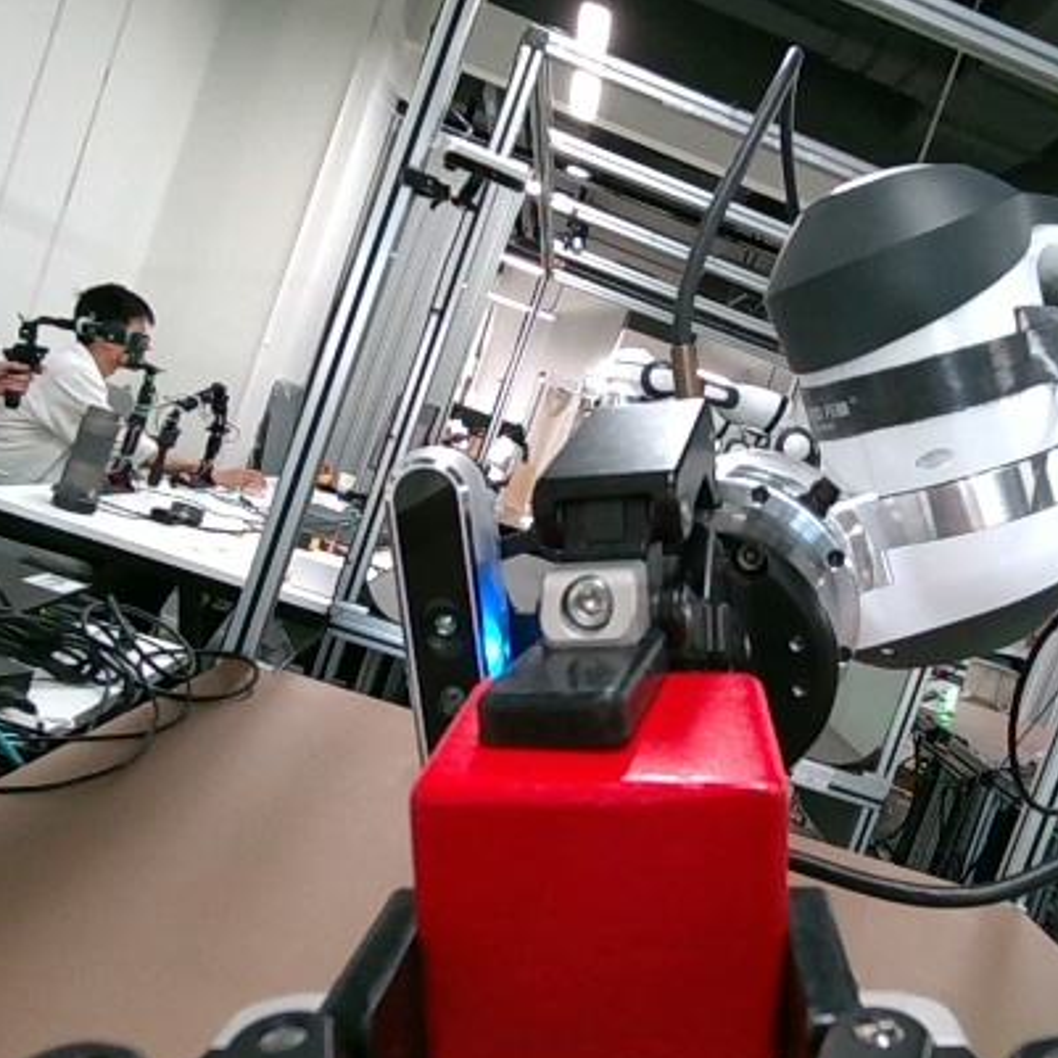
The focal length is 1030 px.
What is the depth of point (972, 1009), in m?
1.073
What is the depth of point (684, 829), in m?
0.132
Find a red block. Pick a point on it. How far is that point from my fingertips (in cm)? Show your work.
Where the fingertips would meet: at (606, 941), depth ~ 16.4 cm
Red block: at (600, 887), depth ~ 13.2 cm
Ahead = object depth - fingertip depth = 13.2 - 16.4 = -3.2 cm
Right of the fingertips ~ 0.1 cm
Down from the fingertips ~ -1.9 cm
Total distance = sqrt(ahead**2 + right**2 + down**2) = sqrt((-3.2)**2 + 0.1**2 + (-1.9)**2) = 3.7 cm
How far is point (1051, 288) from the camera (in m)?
0.470
